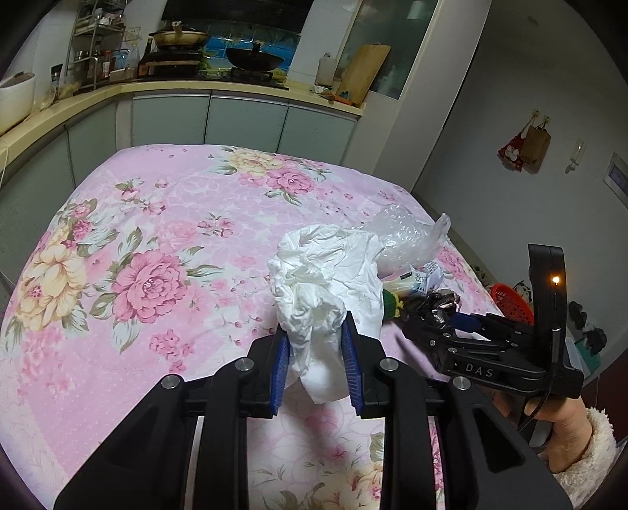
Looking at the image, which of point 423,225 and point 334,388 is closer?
point 334,388

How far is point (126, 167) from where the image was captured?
27.0 cm

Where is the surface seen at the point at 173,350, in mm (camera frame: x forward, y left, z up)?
(147, 102, -66)

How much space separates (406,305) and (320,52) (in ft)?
5.583

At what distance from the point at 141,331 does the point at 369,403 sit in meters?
0.173

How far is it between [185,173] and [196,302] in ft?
0.730

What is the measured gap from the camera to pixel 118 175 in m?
0.253

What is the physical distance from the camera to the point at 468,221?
6.282 ft

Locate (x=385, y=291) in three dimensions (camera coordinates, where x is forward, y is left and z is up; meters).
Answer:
(0.221, -0.069, -0.029)

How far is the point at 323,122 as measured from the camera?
3.470ft

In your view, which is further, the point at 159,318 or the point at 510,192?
the point at 510,192

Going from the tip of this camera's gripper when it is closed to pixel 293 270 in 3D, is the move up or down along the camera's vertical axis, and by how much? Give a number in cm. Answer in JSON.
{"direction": "up", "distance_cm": 2.9}

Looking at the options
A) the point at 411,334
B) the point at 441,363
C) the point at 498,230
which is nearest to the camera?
the point at 441,363

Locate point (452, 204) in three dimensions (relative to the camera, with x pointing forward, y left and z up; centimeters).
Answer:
(205.1, -137.6, 55.3)

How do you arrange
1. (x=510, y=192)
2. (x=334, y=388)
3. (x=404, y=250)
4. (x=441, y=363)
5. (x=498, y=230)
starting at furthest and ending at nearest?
1. (x=498, y=230)
2. (x=510, y=192)
3. (x=404, y=250)
4. (x=441, y=363)
5. (x=334, y=388)

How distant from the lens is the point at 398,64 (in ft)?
2.611

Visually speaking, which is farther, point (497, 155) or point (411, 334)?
point (497, 155)

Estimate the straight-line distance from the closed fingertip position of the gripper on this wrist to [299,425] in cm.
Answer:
8.0

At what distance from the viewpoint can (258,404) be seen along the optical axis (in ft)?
0.200

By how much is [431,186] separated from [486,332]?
8.149 ft

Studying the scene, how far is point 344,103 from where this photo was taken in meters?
1.050

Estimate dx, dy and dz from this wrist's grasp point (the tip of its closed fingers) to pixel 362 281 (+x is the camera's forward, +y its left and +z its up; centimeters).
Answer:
(0.3, -2.8, 2.3)

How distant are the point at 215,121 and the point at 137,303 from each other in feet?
3.304

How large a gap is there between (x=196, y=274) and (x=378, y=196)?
36.0 centimetres

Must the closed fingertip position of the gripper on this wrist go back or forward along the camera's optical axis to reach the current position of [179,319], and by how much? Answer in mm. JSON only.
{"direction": "forward", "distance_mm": 37}

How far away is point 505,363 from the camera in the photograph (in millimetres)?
112

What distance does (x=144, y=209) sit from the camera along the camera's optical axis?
23.2 cm
